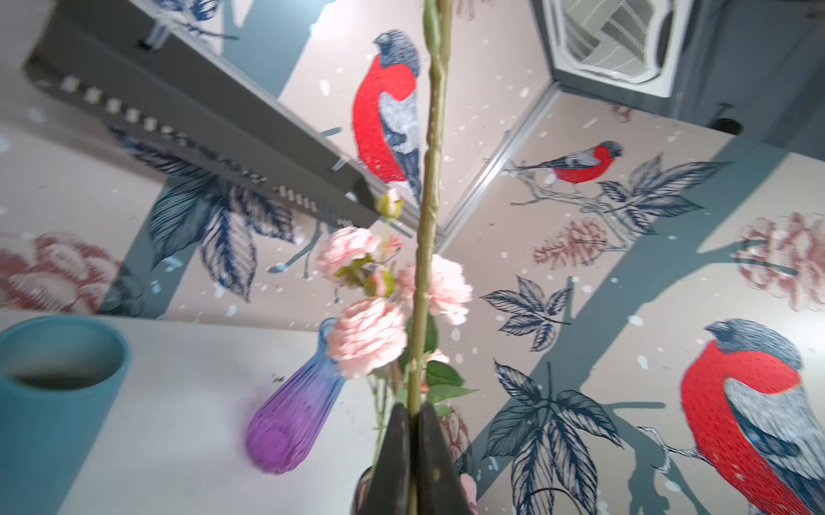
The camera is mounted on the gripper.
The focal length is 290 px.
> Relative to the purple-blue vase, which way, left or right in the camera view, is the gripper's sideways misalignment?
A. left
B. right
B
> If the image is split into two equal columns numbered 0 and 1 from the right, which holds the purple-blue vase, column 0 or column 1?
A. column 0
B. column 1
B
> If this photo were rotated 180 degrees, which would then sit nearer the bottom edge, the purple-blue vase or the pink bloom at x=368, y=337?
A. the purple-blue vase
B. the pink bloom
B
